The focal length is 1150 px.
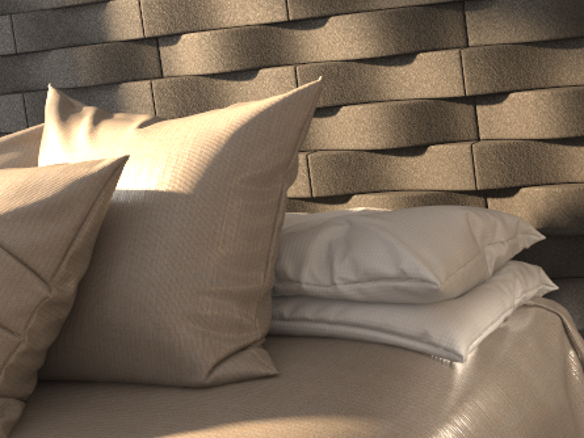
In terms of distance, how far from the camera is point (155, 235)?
199 cm

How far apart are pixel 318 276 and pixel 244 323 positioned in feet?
0.63

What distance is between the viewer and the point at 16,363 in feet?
6.23

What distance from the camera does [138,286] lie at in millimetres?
1975

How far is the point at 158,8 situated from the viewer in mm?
2723

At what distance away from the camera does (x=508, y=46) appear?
7.58ft

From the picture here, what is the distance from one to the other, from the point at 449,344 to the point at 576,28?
70cm

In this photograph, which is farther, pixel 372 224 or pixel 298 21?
pixel 298 21

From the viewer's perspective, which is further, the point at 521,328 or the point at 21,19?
the point at 21,19

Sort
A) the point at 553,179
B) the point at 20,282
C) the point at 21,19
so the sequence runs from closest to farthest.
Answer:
the point at 20,282 → the point at 553,179 → the point at 21,19

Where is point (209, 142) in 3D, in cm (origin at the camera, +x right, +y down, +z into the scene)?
(-14, -13, 203)

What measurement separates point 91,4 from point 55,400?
1185 millimetres

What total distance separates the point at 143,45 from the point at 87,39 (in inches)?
6.7

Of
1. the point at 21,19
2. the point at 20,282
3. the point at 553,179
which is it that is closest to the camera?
the point at 20,282

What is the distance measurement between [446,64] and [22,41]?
1150mm

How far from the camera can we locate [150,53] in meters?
2.81

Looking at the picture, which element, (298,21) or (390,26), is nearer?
(390,26)

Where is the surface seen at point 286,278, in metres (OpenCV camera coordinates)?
(-0.01, 0.11, 2.16)

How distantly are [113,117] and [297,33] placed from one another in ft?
1.72

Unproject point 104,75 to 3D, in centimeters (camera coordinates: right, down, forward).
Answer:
(-45, -35, 285)

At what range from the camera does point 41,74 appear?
299 cm

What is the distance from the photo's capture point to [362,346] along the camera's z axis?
2056mm

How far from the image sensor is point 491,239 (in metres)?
2.24
